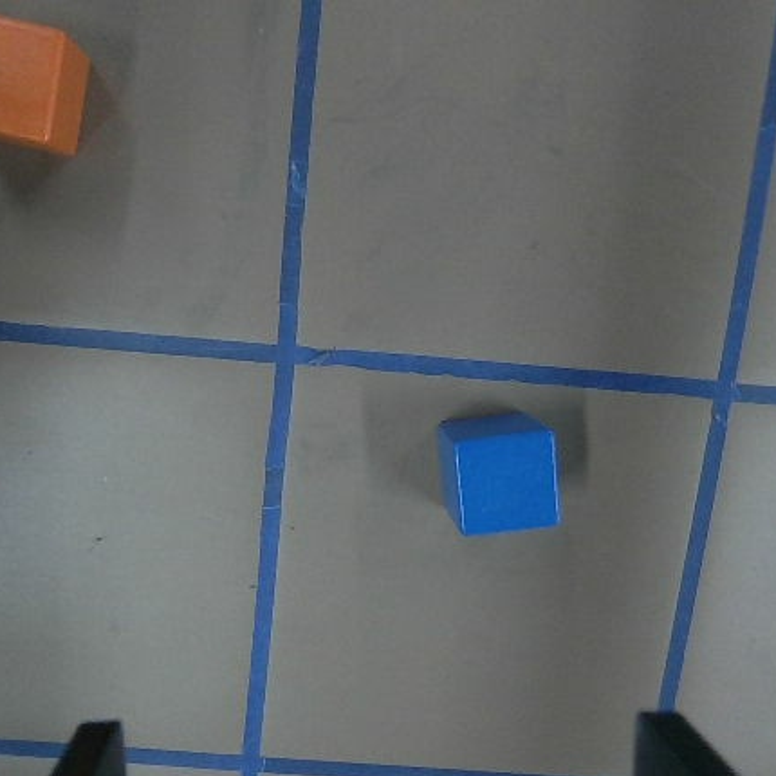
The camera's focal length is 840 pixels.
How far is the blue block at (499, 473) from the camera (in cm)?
42.8
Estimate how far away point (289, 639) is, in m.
0.471
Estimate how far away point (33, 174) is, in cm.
42.0
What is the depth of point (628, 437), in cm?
45.4
